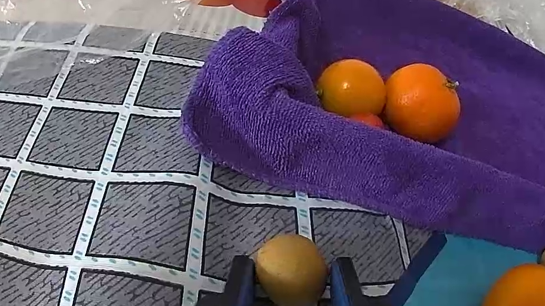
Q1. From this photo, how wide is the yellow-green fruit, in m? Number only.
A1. 0.022

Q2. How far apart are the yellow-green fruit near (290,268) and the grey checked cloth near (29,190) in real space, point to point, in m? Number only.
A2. 0.108

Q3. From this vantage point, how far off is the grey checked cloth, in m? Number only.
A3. 0.121

